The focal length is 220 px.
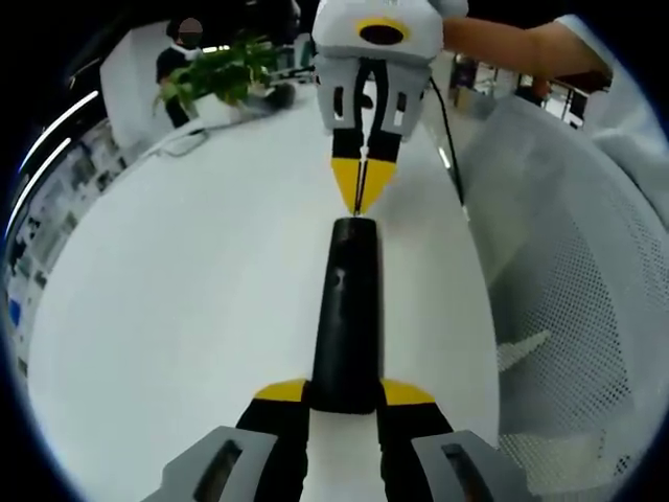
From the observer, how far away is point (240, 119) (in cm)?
49.9

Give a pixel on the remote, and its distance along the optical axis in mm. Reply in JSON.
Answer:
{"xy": [348, 314], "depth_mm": 145}

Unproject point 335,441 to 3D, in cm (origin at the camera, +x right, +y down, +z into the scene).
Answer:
(-0.7, 10.4, 10.5)

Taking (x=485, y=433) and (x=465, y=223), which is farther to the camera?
(x=465, y=223)

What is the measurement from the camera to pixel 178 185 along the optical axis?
298mm

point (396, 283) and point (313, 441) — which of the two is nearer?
point (313, 441)

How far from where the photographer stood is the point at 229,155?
1.132 feet

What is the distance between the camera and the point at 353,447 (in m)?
0.10

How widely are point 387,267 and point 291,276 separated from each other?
79mm

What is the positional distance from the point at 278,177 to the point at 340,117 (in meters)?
0.16

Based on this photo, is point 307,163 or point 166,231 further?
point 307,163

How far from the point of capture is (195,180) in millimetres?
298

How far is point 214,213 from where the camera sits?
0.23m

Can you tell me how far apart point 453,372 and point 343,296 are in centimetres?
9.5

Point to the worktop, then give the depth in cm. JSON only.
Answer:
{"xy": [188, 303], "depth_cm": 16.0}

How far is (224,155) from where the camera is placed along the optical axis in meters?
0.35

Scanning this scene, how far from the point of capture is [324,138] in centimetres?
35.3

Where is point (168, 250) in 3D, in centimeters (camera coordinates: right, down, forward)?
(-21.0, -2.3, 20.0)

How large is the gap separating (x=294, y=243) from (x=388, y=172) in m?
0.10
